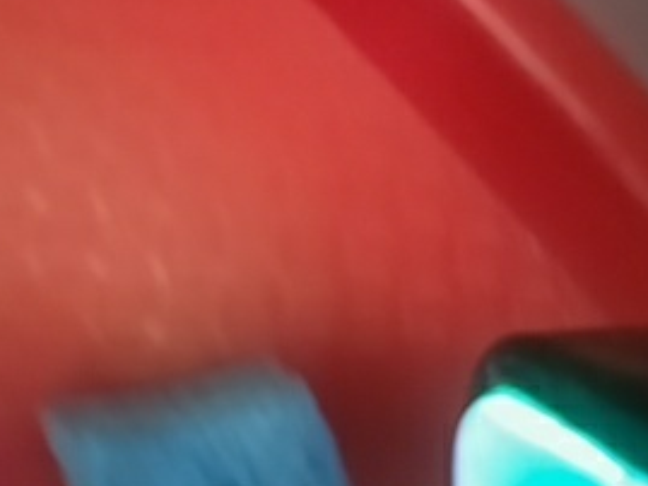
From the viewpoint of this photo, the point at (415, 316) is 0.117 m away.
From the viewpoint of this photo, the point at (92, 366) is 0.101 m away.
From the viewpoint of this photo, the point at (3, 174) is 0.100 m away.
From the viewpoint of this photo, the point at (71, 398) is 0.100 m away.
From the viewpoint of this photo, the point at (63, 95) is 0.104 m away.
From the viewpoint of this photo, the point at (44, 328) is 0.100 m away.
